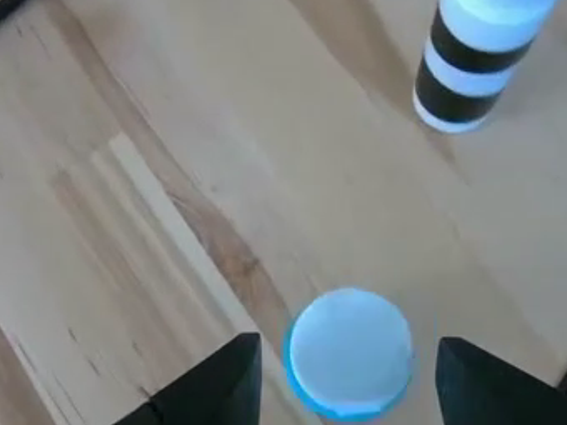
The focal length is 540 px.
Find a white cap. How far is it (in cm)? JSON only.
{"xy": [351, 354], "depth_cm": 11.5}
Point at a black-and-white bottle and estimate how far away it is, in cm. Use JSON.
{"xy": [494, 5], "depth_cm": 15.2}
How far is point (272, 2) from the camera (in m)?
0.242
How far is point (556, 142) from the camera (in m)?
0.222
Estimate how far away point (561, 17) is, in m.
0.233
